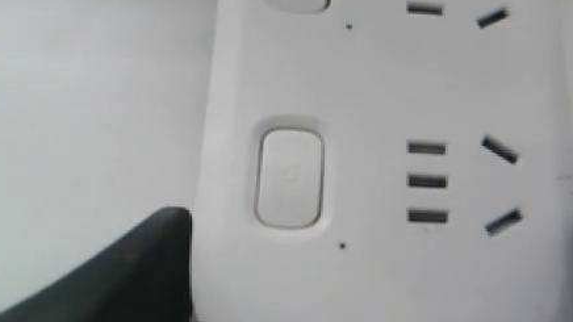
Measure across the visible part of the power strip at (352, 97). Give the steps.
Real span ≈ 7.0 cm
Opposite edges: (209, 97), (565, 97)
Span in pixels = 565 - 209 = 356 px
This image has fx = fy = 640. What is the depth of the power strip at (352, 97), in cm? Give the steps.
Depth = focal length × real span / span in pixels = 640 × 7.0 / 356 = 12.6 cm
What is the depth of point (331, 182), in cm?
11.7
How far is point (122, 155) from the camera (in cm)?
13.9
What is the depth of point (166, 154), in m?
0.141
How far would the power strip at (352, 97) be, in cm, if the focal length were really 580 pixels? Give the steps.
Depth = focal length × real span / span in pixels = 580 × 7.0 / 356 = 11.4 cm
